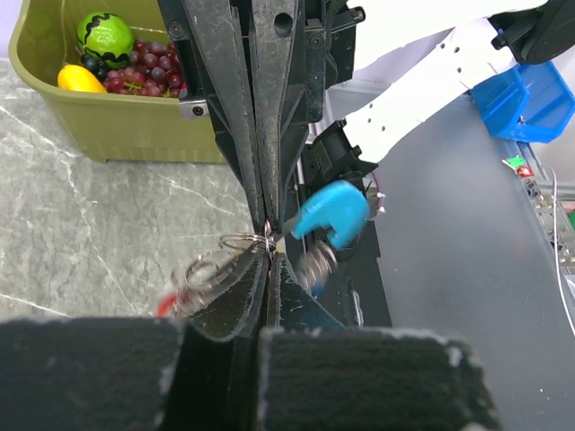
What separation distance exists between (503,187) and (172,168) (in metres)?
0.65

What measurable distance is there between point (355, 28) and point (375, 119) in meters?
0.20

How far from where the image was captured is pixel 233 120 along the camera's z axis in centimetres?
13.5

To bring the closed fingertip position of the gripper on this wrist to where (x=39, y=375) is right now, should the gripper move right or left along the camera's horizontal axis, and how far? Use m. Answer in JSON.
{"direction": "left", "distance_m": 0.016}

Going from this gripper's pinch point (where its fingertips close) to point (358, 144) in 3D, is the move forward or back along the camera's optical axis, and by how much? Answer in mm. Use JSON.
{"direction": "forward", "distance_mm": 311}

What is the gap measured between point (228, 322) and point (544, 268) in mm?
763

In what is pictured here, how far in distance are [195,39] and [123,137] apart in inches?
15.29

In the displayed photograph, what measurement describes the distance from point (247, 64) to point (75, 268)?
43.8 cm

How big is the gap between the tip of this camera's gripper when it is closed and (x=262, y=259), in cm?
1.8

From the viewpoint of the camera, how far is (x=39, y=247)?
463 millimetres

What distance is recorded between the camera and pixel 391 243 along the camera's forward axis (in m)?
0.59

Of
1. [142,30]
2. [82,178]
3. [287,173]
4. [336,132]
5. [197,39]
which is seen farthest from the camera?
[142,30]

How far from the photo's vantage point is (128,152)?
0.51 m

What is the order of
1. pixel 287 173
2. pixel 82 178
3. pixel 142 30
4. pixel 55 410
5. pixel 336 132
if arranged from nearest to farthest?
pixel 55 410 < pixel 287 173 < pixel 336 132 < pixel 82 178 < pixel 142 30

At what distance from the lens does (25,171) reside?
50.4cm

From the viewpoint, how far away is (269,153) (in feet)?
0.44

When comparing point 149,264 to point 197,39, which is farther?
point 149,264

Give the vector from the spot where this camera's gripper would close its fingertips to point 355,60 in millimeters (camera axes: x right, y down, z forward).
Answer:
(64, -151, 148)

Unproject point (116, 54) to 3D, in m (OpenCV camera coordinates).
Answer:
(-0.266, -0.256, 0.544)

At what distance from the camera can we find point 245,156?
0.14 meters

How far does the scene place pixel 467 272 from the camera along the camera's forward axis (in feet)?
1.99

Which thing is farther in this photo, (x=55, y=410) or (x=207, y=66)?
(x=207, y=66)

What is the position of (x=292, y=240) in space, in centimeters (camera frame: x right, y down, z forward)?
(1.0, 3.5, 55.7)

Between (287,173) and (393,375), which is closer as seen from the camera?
(393,375)

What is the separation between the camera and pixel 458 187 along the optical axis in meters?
0.69

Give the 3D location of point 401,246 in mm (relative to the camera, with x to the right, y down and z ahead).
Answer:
(195, 49, 597)

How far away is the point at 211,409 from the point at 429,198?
0.67 meters
